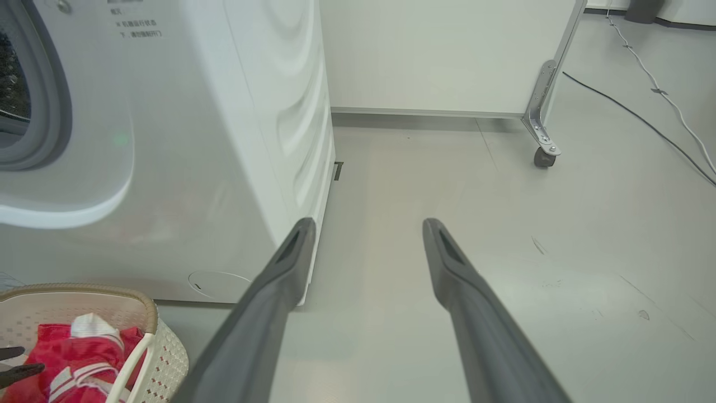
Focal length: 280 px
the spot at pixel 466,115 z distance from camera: 817 millimetres
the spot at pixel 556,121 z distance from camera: 941 millimetres
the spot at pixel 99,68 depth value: 212 millimetres
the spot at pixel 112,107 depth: 234 millimetres
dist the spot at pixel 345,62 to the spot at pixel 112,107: 623 millimetres
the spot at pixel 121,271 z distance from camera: 399 millimetres
